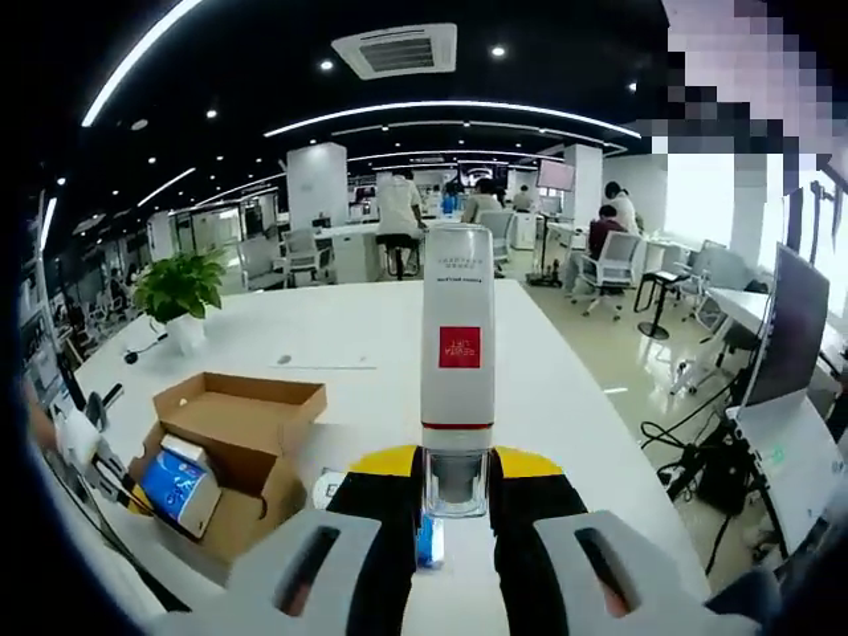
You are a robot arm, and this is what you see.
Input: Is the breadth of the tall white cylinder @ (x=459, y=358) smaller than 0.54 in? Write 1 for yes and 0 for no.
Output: 0
